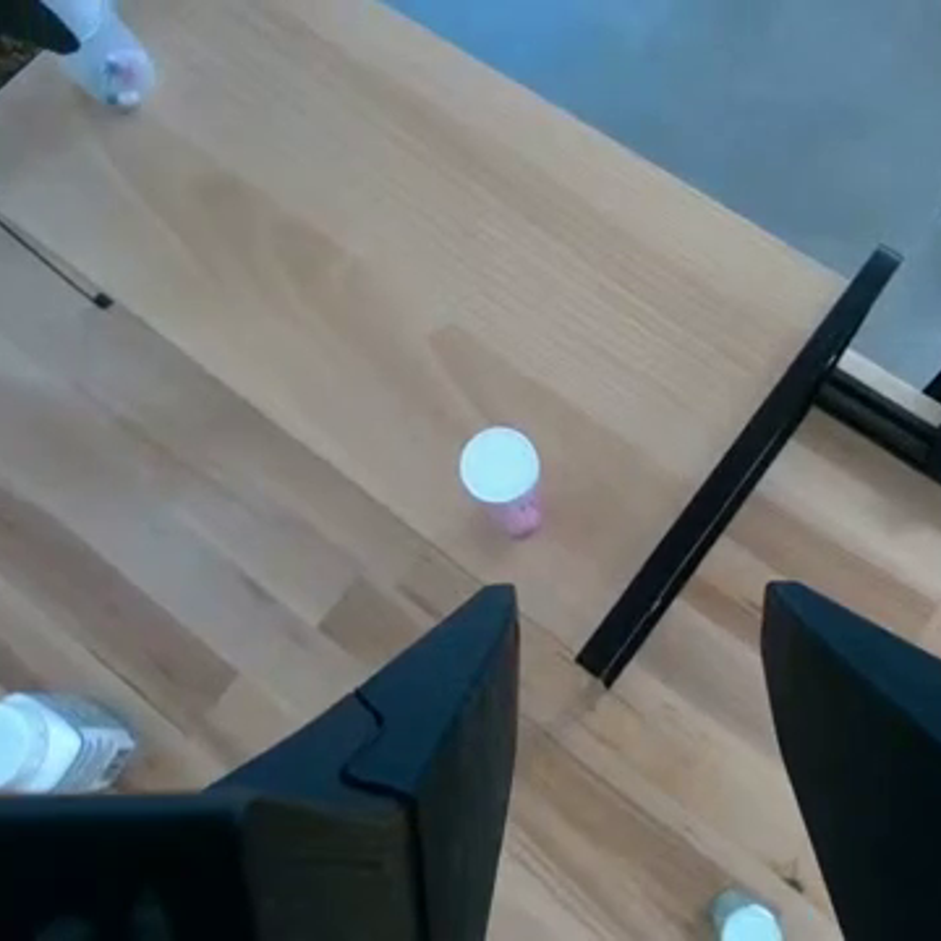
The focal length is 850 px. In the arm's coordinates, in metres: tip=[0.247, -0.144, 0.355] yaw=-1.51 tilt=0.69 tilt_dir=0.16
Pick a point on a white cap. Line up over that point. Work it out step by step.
White cap: at (500, 458)
Going straight down, the gripper lands at: (648, 728)
Error right in the picture ≈ -0.048 m
Error up in the picture ≈ 0.079 m
Picture right, in the arm's axes = (cos(yaw), sin(yaw)) = (cos(-1.51), sin(-1.51)) = (0.061, -0.998)
Picture up, in the arm's axes = (-sin(yaw), cos(yaw)) = (0.998, 0.061)
Move = error right × picture right + error up × picture up = -0.048 × (0.061, -0.998) + 0.079 × (0.998, 0.061) = (0.076, 0.053) m
Goal = tip + move = (0.247, -0.144) + (0.076, 0.053) = (0.323, -0.091) m
Distance to move = √(0.076² + 0.053²) = 0.093 m
Lined up already (within 0.02 m)? 0.093 ≥ 0.02, so no
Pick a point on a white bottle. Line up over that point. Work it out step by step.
White bottle: at (37, 743)
Going straight down, the gripper lands at: (648, 728)
Error right in the picture ≈ -0.285 m
Error up in the picture ≈ -0.013 m
Picture right, in the arm's axes = (cos(yaw), sin(yaw)) = (cos(-1.51), sin(-1.51)) = (0.061, -0.998)
Picture up, in the arm's axes = (-sin(yaw), cos(yaw)) = (0.998, 0.061)
Move = error right × picture right + error up × picture up = -0.285 × (0.061, -0.998) + (-0.013) × (0.998, 0.061) = (-0.030, 0.284) m
Goal = tip + move = (0.247, -0.144) + (-0.030, 0.284) = (0.217, 0.140) m
Distance to move = √((-0.030)² + 0.284²) = 0.286 m
Lined up already (within 0.02 m)? 0.286 ≥ 0.02, so no
